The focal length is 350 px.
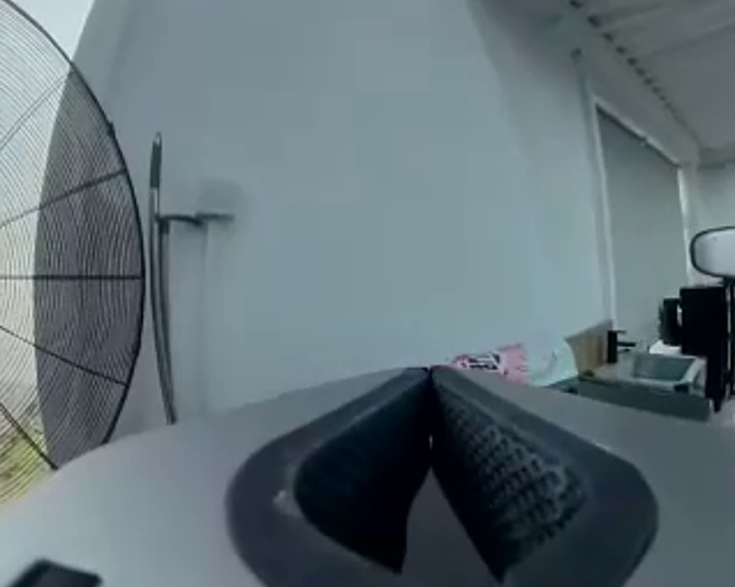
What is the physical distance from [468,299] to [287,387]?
0.723 m

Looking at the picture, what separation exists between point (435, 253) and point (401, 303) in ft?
0.751

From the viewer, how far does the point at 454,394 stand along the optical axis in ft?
0.355

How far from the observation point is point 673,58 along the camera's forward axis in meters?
2.007

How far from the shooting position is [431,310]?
1219mm

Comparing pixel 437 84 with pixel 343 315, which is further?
pixel 437 84

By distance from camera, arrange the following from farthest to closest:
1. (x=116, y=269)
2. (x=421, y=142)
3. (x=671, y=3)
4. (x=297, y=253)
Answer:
(x=671, y=3) → (x=421, y=142) → (x=297, y=253) → (x=116, y=269)

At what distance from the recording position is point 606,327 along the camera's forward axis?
1953mm

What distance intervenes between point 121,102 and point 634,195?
3904mm

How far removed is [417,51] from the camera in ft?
3.652

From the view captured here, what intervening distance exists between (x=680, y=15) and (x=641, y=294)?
2.613m

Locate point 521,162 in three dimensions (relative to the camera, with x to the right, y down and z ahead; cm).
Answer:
(74.8, -61.7, 149.9)

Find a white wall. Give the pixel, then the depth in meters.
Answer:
[338, 75], 0.959 meters

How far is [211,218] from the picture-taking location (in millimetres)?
832

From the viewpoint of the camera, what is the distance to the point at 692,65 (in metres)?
2.015

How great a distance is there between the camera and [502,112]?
55.50 inches

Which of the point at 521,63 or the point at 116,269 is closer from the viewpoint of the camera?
the point at 116,269

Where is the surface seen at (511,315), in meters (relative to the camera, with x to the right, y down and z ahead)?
(0.626, 0.117, 1.477)
